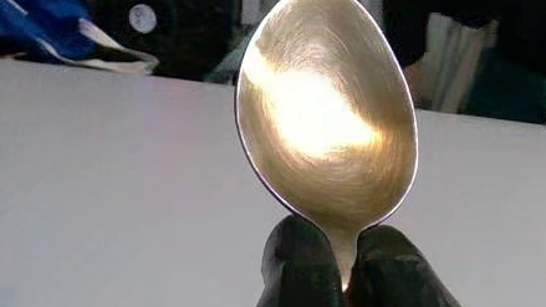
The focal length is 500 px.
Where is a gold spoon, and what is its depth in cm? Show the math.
Position in the image: (327, 118)
Edges: (257, 26), (401, 202)
Span in pixels = sqrt((401 - 257)^2 + (202 - 26)^2) = 227 px
Actual span ≈ 5.2 cm
Distance = focal length * actual span / span in pixels = 500 * 5.2 / 227 = 11.5 cm
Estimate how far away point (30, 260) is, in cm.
23.4
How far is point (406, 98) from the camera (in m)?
0.131
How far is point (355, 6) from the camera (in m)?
0.127
